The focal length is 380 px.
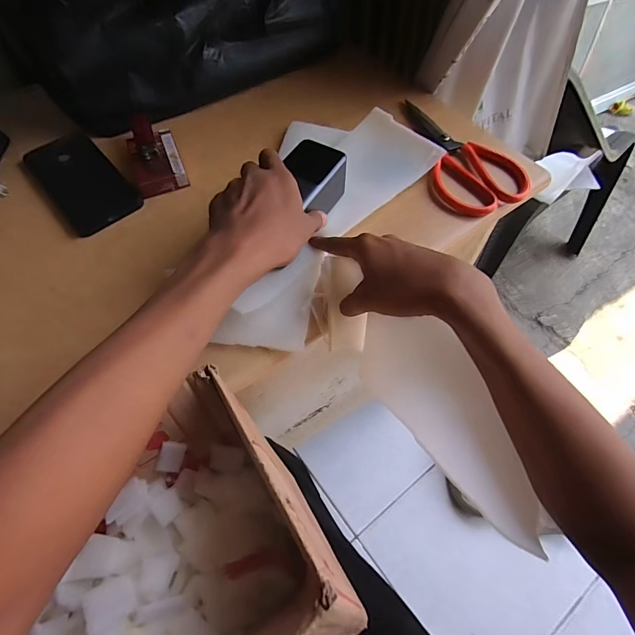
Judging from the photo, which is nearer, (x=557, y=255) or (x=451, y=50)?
(x=451, y=50)

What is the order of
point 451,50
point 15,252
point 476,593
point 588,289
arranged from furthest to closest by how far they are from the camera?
1. point 588,289
2. point 476,593
3. point 451,50
4. point 15,252

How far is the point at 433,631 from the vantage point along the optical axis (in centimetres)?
84.7

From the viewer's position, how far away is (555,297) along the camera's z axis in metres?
1.247

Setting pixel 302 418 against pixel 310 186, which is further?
pixel 302 418

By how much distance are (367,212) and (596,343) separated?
1117 millimetres

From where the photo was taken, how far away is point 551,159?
3.125 feet

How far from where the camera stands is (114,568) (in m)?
0.248

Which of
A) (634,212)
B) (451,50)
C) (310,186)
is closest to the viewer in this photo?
(310,186)

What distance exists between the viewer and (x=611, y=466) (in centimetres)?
25.9

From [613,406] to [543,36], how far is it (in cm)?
101.6

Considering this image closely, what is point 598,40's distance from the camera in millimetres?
1432

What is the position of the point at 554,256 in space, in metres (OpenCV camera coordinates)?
(0.855, -0.219, 1.368)

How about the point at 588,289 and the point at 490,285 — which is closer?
the point at 490,285

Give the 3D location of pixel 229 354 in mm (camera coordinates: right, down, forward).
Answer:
(-79, 33, 339)

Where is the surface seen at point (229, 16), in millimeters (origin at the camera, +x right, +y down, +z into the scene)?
(-108, -370, 466)

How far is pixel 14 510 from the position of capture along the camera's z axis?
0.153 meters

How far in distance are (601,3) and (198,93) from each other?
1656 millimetres

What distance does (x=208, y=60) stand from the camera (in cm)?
47.6

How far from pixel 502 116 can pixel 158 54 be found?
0.489 meters

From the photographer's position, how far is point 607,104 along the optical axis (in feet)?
5.477

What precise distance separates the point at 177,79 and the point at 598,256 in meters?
1.465

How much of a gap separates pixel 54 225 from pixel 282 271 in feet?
0.891
